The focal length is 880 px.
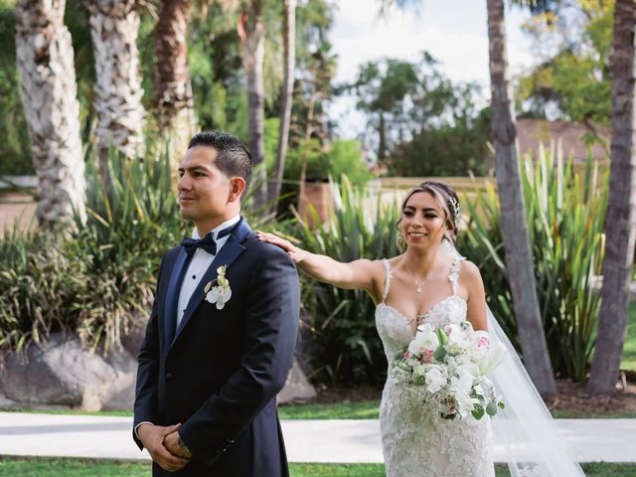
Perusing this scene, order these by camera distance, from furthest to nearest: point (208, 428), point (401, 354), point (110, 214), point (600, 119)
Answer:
1. point (600, 119)
2. point (110, 214)
3. point (401, 354)
4. point (208, 428)

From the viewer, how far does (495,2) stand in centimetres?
904

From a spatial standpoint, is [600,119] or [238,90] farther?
[238,90]

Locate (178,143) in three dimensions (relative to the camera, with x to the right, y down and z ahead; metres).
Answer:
(-1.96, -1.33, 12.30)

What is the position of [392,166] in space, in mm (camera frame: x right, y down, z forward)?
(4661, -4536, 55188)

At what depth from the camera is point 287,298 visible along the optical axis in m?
3.03

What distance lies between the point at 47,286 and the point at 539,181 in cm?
556

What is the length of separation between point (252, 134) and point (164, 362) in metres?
20.2

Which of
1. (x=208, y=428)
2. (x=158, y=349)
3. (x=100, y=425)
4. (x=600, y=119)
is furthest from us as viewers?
(x=600, y=119)

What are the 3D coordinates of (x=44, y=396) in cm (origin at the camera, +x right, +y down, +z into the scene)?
(-280, 161, 896)

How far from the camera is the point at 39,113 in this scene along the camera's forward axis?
10641 mm

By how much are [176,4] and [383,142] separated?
167 feet

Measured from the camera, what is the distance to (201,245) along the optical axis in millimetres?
3182

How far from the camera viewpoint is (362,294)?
1044 cm

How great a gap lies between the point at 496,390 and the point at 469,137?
49.9 metres

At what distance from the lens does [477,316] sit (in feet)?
14.5

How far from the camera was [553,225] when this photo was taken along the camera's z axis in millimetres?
9828

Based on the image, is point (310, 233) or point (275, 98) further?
point (275, 98)

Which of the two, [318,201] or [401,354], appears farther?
[318,201]

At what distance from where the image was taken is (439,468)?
4.21m

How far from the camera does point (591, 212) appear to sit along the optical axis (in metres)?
9.98

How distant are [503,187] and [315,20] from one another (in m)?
27.6

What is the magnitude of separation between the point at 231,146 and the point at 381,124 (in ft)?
212
